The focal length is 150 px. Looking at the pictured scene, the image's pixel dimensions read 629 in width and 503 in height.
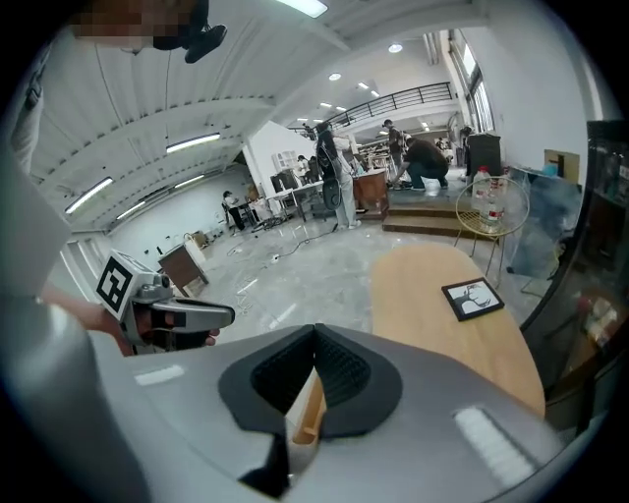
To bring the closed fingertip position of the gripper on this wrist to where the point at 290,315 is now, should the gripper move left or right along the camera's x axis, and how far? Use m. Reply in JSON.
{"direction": "left", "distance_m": 0.189}

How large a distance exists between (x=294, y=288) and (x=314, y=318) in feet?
1.504

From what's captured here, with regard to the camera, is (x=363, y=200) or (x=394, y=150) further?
(x=394, y=150)

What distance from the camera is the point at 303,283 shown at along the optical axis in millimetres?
1491

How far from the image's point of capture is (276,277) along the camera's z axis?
67.89 inches

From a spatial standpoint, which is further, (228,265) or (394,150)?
(394,150)

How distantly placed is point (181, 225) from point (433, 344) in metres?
6.768

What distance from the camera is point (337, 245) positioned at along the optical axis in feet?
6.508

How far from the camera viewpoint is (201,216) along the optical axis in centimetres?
490.2

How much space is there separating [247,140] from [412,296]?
16.408ft

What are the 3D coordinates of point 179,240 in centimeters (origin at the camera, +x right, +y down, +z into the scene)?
(-496.4, -35.8, 436.6)

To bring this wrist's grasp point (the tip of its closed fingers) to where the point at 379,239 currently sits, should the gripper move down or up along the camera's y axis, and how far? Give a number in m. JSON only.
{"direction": "up", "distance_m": 0.188}

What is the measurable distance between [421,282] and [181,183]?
6.790 meters

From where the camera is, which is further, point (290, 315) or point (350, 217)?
point (350, 217)

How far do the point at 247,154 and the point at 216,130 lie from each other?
1.462m

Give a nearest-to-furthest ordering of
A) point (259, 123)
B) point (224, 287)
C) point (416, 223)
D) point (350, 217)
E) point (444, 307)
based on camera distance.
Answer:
point (444, 307), point (416, 223), point (224, 287), point (350, 217), point (259, 123)

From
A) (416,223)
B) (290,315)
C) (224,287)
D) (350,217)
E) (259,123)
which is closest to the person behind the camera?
(290,315)

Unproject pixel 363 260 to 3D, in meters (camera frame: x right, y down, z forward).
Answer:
(0.518, 0.116, 1.520)

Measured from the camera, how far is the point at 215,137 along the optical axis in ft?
7.918

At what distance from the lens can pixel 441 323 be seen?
0.355 metres

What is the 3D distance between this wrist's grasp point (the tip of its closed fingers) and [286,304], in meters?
1.297

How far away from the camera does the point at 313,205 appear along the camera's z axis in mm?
3451

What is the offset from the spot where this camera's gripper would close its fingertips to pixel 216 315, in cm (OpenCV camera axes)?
(-12.0, 3.3, 5.8)

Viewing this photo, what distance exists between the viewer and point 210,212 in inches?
201.45

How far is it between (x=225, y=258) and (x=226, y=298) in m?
1.573

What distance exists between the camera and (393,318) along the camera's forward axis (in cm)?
44.1

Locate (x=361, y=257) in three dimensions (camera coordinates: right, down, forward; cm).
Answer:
(51.3, 8.7, 157.0)
